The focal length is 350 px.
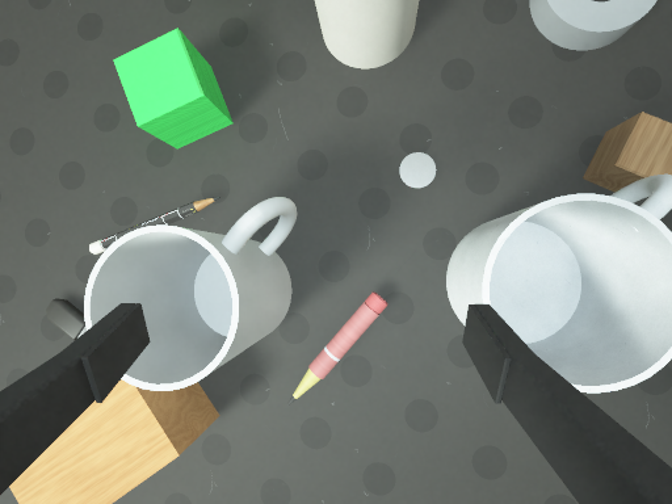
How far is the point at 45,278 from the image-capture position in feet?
0.893

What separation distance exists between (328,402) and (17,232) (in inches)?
10.76

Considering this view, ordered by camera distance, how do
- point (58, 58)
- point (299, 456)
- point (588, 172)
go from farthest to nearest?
point (58, 58) > point (299, 456) > point (588, 172)

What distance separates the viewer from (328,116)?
0.251 meters

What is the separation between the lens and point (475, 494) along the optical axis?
0.232 meters

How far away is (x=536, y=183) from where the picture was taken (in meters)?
0.234

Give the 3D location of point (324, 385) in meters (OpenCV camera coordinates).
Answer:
(-0.008, 0.093, 0.246)

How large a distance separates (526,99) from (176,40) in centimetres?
22.7

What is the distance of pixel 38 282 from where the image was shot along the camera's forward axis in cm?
27.3

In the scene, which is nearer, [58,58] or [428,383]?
[428,383]

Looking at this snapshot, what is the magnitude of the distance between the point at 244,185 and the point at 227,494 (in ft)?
0.725

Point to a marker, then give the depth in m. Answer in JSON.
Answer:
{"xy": [341, 343], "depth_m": 0.232}

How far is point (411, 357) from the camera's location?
0.239m

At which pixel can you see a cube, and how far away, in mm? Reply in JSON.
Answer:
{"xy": [631, 152], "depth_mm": 197}

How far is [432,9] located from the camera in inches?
9.62

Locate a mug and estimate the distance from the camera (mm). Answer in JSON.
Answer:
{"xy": [196, 293], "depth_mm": 254}

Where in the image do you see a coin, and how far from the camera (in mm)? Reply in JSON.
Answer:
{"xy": [418, 169], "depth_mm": 240}

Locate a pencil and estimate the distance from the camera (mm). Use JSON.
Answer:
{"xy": [159, 219], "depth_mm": 254}

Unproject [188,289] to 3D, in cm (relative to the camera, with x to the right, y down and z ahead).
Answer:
(-10.3, 2.6, 24.6)

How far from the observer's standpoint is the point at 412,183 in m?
0.241

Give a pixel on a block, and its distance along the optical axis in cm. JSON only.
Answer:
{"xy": [172, 91], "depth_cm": 21.5}

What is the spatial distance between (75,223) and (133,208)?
4.9 cm

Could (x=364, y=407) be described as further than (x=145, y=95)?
Yes
